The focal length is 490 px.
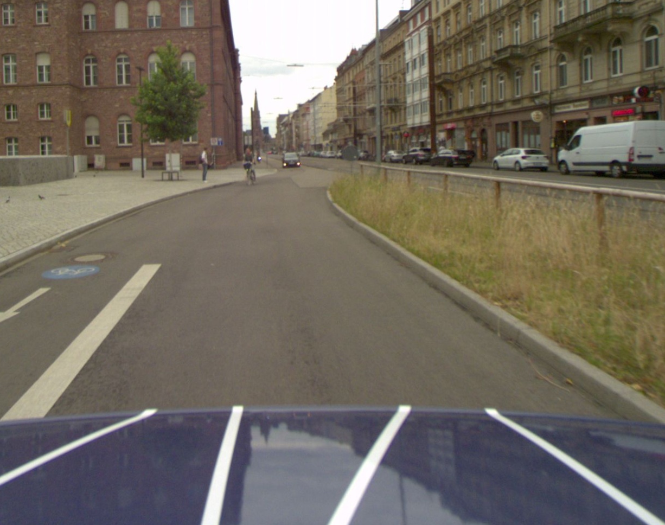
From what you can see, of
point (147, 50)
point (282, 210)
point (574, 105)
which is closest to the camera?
point (282, 210)

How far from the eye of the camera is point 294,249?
8.42 meters

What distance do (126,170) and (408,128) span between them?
1580 inches

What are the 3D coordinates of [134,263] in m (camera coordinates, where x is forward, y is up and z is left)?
(7.38, -0.06, 3.11)

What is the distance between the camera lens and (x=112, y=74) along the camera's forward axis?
121 feet

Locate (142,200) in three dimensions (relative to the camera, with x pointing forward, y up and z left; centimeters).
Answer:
(1607, 202, 659)

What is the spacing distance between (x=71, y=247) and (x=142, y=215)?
183 inches

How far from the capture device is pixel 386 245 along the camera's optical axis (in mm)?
8107

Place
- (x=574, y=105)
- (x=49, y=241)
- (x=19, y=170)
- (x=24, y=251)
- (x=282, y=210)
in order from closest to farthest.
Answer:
(x=24, y=251), (x=49, y=241), (x=282, y=210), (x=19, y=170), (x=574, y=105)

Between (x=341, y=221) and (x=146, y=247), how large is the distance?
14.8 feet

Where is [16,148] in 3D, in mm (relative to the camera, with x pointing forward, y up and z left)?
(34880, 8659, 25473)

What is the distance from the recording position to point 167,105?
2415 centimetres

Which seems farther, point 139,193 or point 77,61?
point 77,61

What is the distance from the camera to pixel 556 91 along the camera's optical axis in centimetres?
3536

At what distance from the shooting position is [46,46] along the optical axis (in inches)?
1305

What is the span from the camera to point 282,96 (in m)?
75.8

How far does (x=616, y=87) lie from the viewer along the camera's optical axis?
30.2m

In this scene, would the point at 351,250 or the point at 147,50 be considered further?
the point at 147,50

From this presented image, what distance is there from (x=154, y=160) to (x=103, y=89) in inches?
293

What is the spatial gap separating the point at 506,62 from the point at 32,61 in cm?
3770

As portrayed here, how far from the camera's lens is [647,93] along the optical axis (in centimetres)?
2710

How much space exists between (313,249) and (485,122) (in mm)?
41201

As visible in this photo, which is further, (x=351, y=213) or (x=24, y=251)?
(x=351, y=213)
